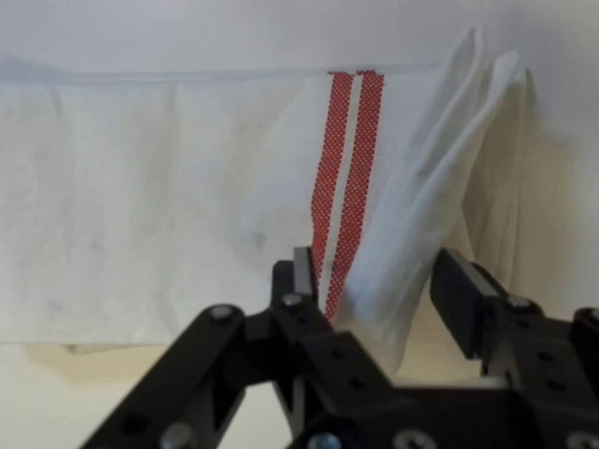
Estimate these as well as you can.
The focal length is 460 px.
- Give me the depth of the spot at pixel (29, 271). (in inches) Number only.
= 11.0
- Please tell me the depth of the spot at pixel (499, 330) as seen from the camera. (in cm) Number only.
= 12.0
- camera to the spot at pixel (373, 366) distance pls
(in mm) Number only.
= 93
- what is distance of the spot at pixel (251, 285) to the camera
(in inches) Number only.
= 10.0
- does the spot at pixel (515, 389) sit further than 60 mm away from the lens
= yes
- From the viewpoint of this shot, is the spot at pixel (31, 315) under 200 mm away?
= no
